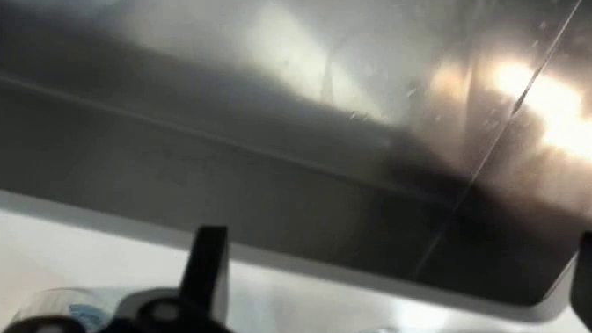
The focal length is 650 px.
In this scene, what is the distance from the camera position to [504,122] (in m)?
0.562

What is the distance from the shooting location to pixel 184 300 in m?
0.118

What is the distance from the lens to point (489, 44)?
525mm

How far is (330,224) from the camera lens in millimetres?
467

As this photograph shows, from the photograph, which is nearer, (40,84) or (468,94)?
(40,84)

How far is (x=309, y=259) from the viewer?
0.401 meters

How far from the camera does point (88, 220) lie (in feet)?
1.140

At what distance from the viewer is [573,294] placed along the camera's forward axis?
0.536 feet

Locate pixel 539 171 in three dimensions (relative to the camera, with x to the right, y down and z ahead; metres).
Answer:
(0.219, 0.005, 0.586)

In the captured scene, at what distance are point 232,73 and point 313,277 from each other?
186 mm

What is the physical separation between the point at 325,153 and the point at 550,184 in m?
0.204

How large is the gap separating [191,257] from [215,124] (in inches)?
15.16

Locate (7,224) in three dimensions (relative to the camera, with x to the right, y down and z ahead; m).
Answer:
(-0.151, 0.030, 0.333)

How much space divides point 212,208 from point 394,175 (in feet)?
0.689

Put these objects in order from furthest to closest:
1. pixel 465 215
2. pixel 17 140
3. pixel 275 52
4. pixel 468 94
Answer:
pixel 465 215 → pixel 468 94 → pixel 275 52 → pixel 17 140

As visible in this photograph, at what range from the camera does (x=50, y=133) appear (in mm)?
422

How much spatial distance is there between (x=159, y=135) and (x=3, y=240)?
170mm

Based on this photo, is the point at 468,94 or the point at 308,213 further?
the point at 468,94

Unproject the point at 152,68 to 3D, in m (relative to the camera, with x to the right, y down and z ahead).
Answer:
(-0.108, -0.073, 0.484)

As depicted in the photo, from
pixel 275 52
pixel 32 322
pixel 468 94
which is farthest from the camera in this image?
pixel 468 94

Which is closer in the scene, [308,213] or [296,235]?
[296,235]

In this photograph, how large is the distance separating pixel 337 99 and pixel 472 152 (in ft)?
0.449

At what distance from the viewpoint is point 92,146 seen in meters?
0.429
